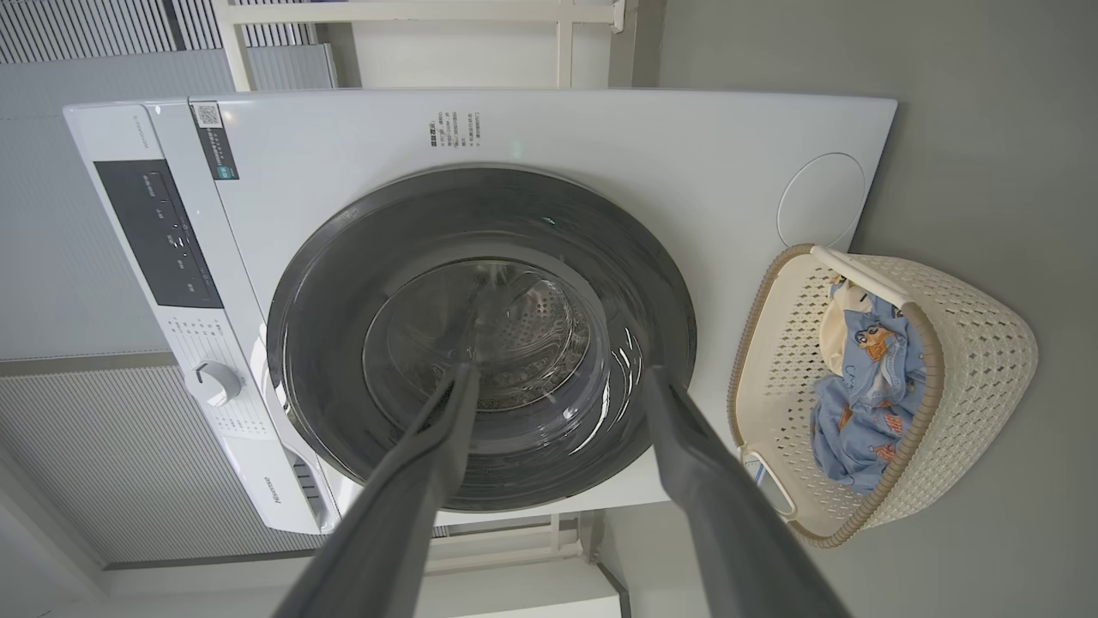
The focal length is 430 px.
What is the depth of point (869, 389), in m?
0.436
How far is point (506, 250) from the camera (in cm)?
42.2
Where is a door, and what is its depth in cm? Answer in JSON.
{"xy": [343, 283], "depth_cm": 40.7}
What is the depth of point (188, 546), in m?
1.754
